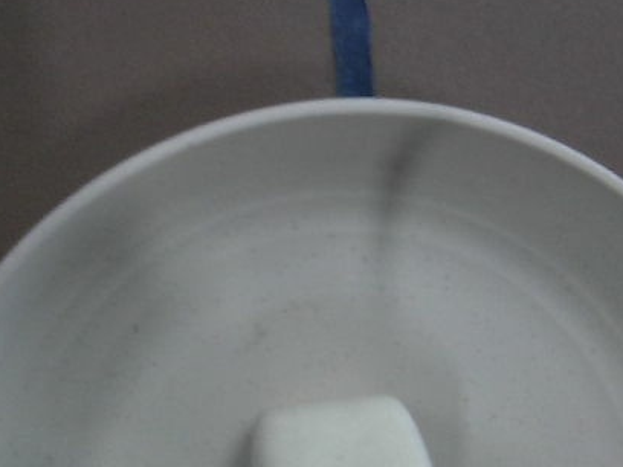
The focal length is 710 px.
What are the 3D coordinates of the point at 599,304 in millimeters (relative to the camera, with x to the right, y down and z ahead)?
(70, 17, 178)

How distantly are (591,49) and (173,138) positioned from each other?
10.8 cm

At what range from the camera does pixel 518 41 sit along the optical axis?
7.16 inches

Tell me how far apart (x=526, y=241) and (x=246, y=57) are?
8.2cm

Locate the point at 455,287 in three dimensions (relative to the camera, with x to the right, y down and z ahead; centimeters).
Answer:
(3.6, 1.3, 17.9)

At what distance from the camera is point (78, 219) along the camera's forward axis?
0.15 m

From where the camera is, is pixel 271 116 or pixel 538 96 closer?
pixel 271 116

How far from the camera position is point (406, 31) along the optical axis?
0.18 meters

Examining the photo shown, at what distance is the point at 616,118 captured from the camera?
18.5cm

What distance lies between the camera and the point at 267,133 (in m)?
0.16

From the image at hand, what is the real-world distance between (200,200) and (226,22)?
4.6 cm

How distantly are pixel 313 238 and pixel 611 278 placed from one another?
7.2cm

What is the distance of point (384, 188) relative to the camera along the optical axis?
17.2 centimetres

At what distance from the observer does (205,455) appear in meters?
0.17

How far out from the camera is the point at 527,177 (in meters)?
0.17

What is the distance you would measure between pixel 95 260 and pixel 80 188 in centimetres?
2.1

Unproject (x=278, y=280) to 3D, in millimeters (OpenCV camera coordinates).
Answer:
(-8, 11, 174)

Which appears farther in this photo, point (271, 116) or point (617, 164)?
point (617, 164)

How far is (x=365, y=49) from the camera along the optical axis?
0.18 m

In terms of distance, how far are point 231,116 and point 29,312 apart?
6.6 centimetres
